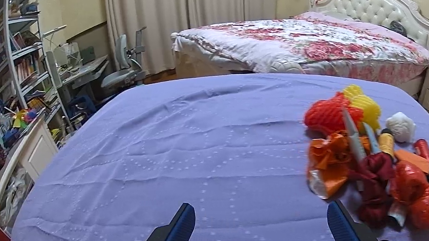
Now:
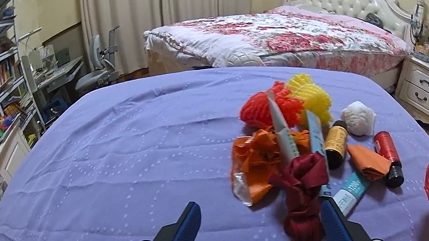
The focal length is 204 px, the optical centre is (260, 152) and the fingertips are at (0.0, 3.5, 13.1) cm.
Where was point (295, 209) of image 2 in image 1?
[372, 198]
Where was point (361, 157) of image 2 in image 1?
[408, 160]
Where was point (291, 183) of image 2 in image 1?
[369, 176]
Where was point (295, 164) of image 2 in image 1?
[371, 161]
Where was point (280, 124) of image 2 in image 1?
[352, 130]
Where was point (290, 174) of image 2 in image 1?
[366, 169]
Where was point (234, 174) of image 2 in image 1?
[310, 171]
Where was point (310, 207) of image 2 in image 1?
[382, 196]
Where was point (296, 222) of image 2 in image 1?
[372, 208]
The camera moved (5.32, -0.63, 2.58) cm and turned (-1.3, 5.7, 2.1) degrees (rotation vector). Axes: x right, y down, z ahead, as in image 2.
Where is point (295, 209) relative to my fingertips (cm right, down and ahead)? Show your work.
Match in image 1: (372, 198)
Lens distortion: too large to triangulate
Depth ≈ 14.0 cm
Right of the camera = (x - centre x) × depth / focal length = (295 - 260) × 14.0 / 204 = 2.4 cm
Down from the camera = (y - centre y) × depth / focal length = (209 - 152) × 14.0 / 204 = 3.9 cm
Offset = (right, down, depth) - fingertips = (2.4, 3.9, 14.0) - (0.0, 3.5, 13.1) = (2.4, 0.4, 0.9) cm
Is that point where the fingertips would close? maybe
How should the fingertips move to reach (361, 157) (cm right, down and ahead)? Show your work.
Match in image 1: (408, 160)
Lens distortion: too large to triangulate
Depth ≈ 18.4 cm
Right of the camera ≈ 9.9 cm
Down from the camera ≈ 0.5 cm
Offset = (right, down, depth) - fingertips = (9.9, 0.5, 18.4) - (0.0, 3.5, 13.1) = (9.9, -3.0, 5.3) cm
Is that point where the fingertips would close? no
